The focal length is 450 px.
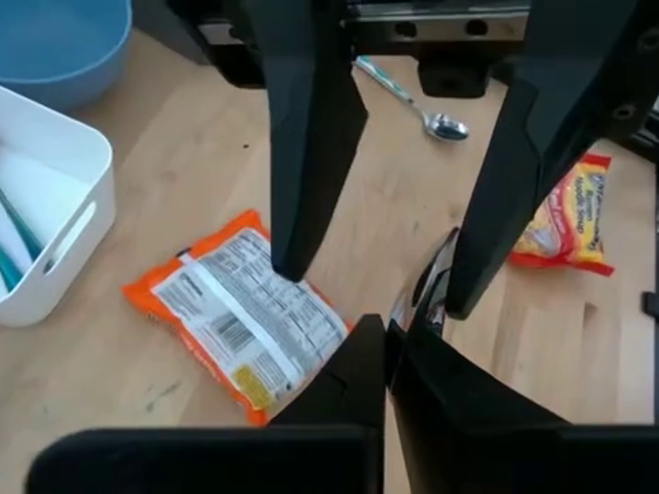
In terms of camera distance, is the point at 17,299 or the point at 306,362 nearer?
the point at 17,299

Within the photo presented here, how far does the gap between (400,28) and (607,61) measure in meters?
0.06

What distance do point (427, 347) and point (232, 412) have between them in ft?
0.94

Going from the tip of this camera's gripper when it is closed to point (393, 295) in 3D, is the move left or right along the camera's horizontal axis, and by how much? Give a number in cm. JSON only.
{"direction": "right", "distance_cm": 4.6}

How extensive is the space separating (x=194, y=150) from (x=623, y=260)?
1.570 ft

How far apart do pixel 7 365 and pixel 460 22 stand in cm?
35.1

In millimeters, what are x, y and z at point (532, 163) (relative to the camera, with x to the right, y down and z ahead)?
(41, -17, 89)

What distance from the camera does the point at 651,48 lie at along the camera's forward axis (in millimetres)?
94

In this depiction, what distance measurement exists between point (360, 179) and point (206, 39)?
0.981ft

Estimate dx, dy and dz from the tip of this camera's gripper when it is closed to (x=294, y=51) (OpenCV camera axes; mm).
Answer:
(-22, -70, 5)

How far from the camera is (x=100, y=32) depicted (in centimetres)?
39.5

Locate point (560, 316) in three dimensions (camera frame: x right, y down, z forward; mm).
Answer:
(235, 70, 443)

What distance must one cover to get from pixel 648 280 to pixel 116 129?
1.899ft

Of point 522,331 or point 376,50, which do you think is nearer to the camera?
point 376,50

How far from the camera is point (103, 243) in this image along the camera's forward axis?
358 mm

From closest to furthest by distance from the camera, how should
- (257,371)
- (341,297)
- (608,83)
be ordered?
(608,83)
(257,371)
(341,297)

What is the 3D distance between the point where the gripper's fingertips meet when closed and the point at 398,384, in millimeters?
22

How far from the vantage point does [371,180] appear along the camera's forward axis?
1.467ft

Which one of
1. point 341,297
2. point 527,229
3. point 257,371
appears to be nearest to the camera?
point 257,371

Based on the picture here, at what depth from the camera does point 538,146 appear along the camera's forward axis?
8.9 centimetres

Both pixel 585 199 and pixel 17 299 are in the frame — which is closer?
pixel 17 299

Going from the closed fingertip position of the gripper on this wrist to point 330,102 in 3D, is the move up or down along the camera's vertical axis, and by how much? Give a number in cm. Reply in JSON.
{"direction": "up", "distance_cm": 6.0}

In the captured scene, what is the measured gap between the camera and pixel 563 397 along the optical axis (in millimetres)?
408

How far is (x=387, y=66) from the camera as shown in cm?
51.4

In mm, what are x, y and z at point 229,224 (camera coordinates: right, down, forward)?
(-84, -19, 381)

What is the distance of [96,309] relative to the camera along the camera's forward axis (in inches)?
13.28

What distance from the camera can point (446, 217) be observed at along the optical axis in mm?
453
